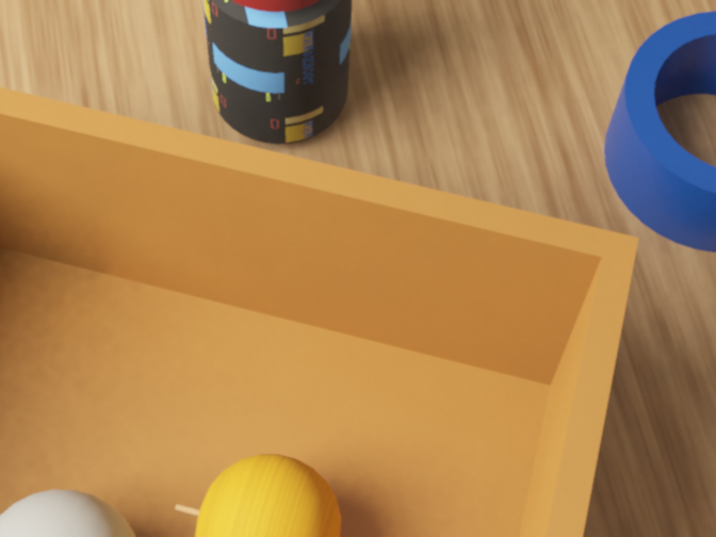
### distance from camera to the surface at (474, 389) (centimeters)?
It's about 59.5cm away.

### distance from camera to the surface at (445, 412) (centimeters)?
It's about 58.9cm away.

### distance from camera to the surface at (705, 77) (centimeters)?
It's about 66.4cm away.

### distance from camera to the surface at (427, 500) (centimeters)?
It's about 57.1cm away.

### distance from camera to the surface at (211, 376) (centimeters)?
It's about 59.4cm away.

